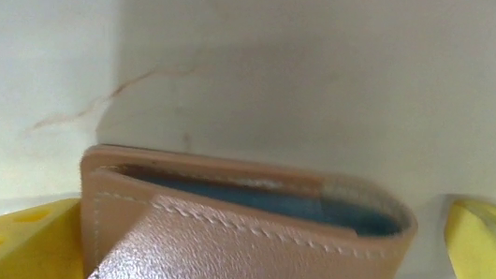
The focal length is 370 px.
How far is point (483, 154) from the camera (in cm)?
8.7
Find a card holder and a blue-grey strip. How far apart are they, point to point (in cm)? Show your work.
Card holder: pixel (249, 250), depth ≈ 7.8 cm
Blue-grey strip: pixel (279, 204), depth ≈ 8.7 cm
Gap across the image ≈ 1.0 cm
Depth gap = 8.7 − 7.8 = 0.9 cm
Total distance = √(gap across the image² + depth gap²) = √(1.0² + 0.9²) = 1.3 cm
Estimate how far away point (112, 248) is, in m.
0.083
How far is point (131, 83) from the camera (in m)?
0.081
